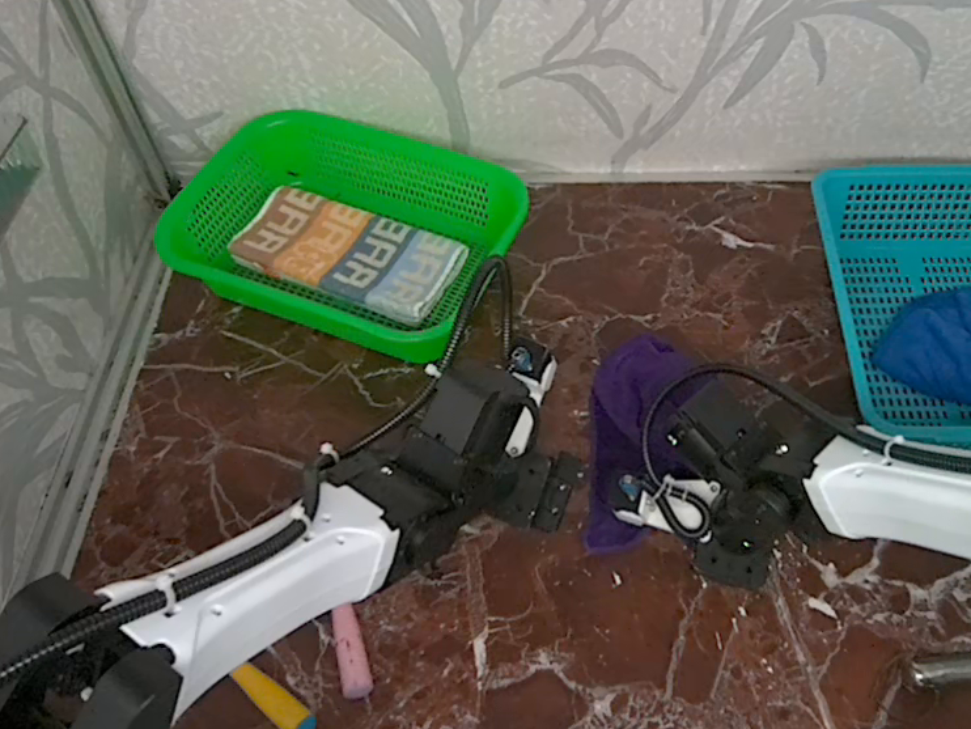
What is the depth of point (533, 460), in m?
0.788
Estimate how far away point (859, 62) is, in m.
1.157
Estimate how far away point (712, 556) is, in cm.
82.1
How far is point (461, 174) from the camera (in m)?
1.144
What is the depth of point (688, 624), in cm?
88.2
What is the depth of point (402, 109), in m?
1.195
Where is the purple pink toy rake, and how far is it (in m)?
(357, 679), 0.832 m
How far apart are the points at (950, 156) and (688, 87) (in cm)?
37.2
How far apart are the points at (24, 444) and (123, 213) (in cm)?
32.7
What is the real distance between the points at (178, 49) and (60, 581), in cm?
80.0
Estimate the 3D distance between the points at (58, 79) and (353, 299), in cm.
39.8
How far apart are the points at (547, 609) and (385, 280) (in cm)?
41.9
